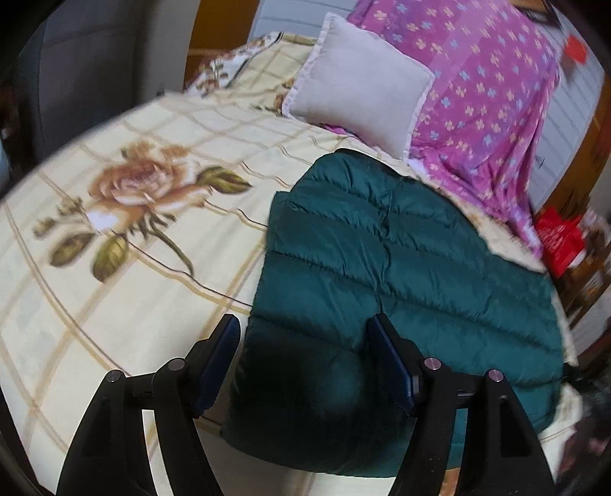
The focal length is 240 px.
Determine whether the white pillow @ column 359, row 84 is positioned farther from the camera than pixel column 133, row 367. yes
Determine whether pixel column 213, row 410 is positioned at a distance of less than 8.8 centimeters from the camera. no
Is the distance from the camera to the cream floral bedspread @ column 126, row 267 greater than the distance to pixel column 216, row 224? no
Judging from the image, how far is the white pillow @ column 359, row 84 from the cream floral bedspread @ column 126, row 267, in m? about 0.68 meters
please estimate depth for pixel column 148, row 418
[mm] about 103 millimeters
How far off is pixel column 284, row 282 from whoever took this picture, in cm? about 13 centimeters
